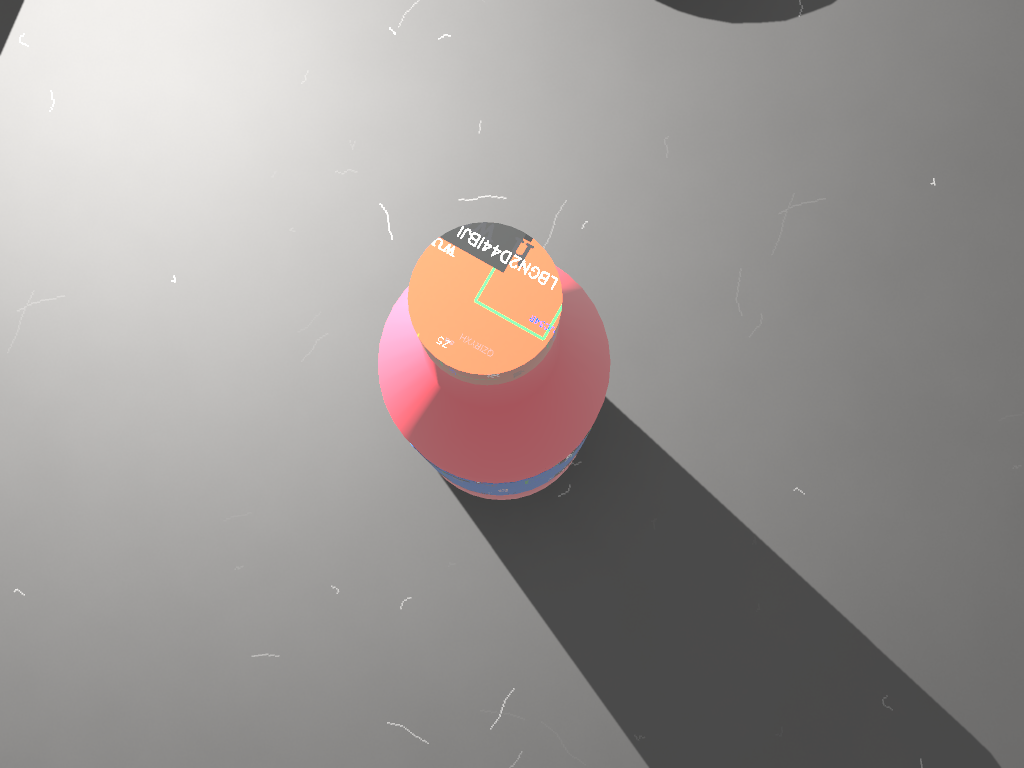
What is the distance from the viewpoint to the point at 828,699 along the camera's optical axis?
495 mm

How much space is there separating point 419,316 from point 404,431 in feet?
0.303

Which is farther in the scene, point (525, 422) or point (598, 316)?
point (598, 316)

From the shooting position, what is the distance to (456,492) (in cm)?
50.4

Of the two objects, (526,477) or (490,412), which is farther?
(526,477)

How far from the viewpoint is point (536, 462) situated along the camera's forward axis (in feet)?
1.189

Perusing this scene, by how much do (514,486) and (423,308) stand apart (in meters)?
0.144

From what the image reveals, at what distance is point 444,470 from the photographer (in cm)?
38.9

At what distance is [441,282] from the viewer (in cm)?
27.8

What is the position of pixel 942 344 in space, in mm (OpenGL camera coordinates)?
(153, 14, -509)

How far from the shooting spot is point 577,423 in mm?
360

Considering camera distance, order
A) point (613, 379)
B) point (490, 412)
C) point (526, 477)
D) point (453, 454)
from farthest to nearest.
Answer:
point (613, 379), point (526, 477), point (453, 454), point (490, 412)

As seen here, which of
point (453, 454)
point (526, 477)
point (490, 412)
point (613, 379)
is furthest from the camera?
point (613, 379)

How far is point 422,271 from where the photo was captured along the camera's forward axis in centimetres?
27.9

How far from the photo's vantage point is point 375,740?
0.494m

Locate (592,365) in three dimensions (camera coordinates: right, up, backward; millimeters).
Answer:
(20, 5, -356)

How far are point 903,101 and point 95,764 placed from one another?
36.9 centimetres

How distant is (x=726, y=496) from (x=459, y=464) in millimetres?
168

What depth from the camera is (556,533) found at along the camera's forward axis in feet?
1.648

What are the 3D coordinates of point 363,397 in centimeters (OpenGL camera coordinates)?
(-5.3, -0.5, -50.8)

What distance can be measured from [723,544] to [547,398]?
0.185 meters

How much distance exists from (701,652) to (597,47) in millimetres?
220
